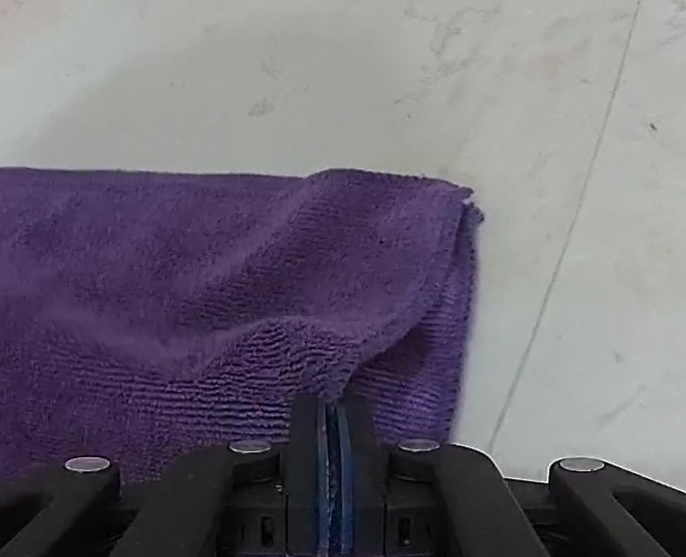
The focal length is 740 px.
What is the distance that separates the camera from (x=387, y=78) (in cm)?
29.1

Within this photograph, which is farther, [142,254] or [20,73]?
[20,73]

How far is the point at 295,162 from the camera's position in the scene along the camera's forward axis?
278mm

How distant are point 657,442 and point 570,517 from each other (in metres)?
0.107

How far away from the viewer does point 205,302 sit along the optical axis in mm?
240

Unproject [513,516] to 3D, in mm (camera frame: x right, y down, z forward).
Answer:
(19, 27, 79)

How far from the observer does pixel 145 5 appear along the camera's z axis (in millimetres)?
407

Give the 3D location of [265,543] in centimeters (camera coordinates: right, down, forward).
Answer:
(-1.0, 3.4, 9.2)

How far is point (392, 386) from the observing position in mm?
202

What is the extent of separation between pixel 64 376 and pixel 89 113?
0.166 metres

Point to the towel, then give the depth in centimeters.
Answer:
(116, 303), 25.5 centimeters

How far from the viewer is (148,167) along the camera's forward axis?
1.012ft

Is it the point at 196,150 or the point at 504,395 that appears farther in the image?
the point at 196,150

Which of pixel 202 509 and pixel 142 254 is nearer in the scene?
pixel 202 509

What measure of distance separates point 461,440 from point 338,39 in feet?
0.647

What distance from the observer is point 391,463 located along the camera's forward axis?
0.102 metres

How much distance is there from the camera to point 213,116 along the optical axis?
0.314 metres

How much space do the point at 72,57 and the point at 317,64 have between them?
0.577ft
